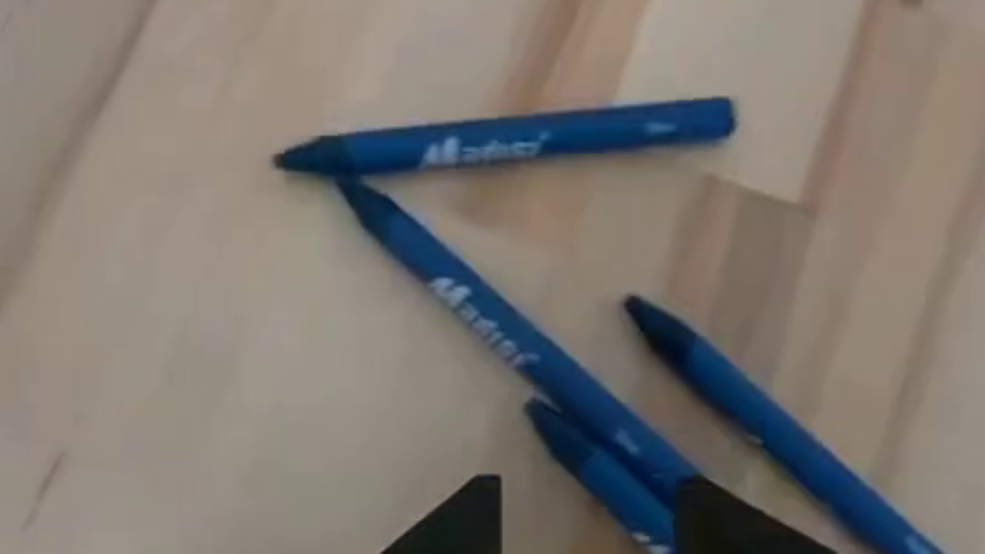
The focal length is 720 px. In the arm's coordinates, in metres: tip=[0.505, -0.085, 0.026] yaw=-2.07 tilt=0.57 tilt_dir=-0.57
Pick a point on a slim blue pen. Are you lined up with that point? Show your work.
Slim blue pen: pixel (634, 508)
Going straight down, the gripper lands at: (580, 507)
Gap right in the picture: about 0.009 m
Gap up in the picture: about 0.000 m
Picture right, in the arm's axes = (cos(yaw), sin(yaw)) = (cos(-2.07), sin(-2.07)) = (-0.479, -0.878)
Picture up, in the arm's axes = (-sin(yaw), cos(yaw)) = (0.878, -0.479)
Move = gap right * picture right + gap up * picture up = 0.009 * (-0.479, -0.878) + 0.000 * (0.878, -0.479) = (-0.004, -0.008) m
Goal = tip + move = (0.505, -0.085) + (-0.004, -0.008) = (0.501, -0.093) m
Distance to move = sqrt((-0.004)^2 + (-0.008)^2) = 0.009 m
Lined up (within 0.02 m)? 0.009 < 0.02, so yes
